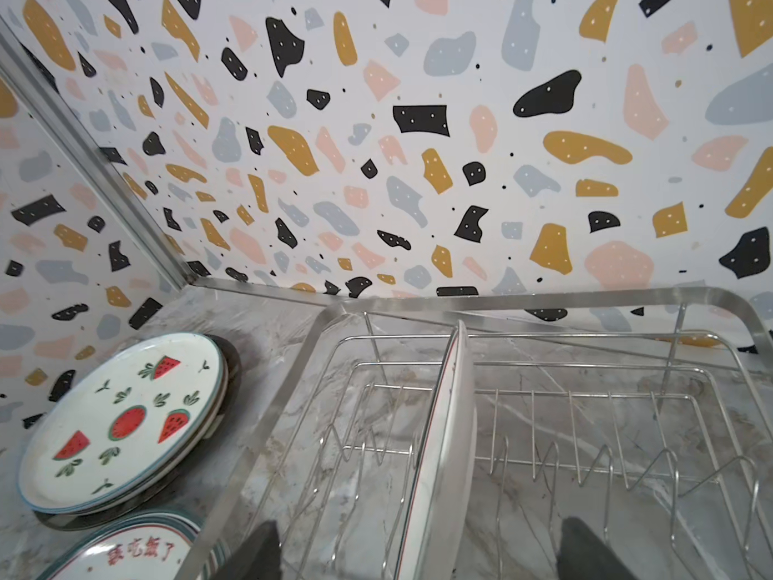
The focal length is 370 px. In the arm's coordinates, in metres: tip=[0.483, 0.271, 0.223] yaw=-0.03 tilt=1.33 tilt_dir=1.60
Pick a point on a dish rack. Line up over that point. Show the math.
Dish rack: pixel (630, 441)
Spot straight below the gripper: below the picture
Error right in the picture ~ 0.132 m
Error up in the picture ~ 0.129 m
Picture right, in the arm's axes = (cos(yaw), sin(yaw)) = (cos(-0.03), sin(-0.03)) = (1.000, -0.030)
Picture up, in the arm's axes = (-sin(yaw), cos(yaw)) = (0.030, 1.000)
Move = error right * picture right + error up * picture up = 0.132 * (1.000, -0.030) + 0.129 * (0.030, 1.000) = (0.136, 0.125) m
Goal = tip + move = (0.483, 0.271) + (0.136, 0.125) = (0.619, 0.396) m
Distance to move = sqrt(0.136**2 + 0.125**2) = 0.185 m
Lined up to begin with (within 0.02 m)? 0.185 >= 0.02, so no
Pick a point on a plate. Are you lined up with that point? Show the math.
Plate: pixel (120, 424)
Spot straight below the gripper: below the picture
Error right in the picture ~ -0.363 m
Error up in the picture ~ 0.201 m
Picture right, in the arm's axes = (cos(yaw), sin(yaw)) = (cos(-0.03), sin(-0.03)) = (1.000, -0.030)
Picture up, in the arm's axes = (-sin(yaw), cos(yaw)) = (0.030, 1.000)
Move = error right * picture right + error up * picture up = -0.363 * (1.000, -0.030) + 0.201 * (0.030, 1.000) = (-0.357, 0.212) m
Goal = tip + move = (0.483, 0.271) + (-0.357, 0.212) = (0.126, 0.483) m
Distance to move = sqrt((-0.357)**2 + 0.212**2) = 0.415 m
Lined up (within 0.02 m)? 0.415 >= 0.02, so no
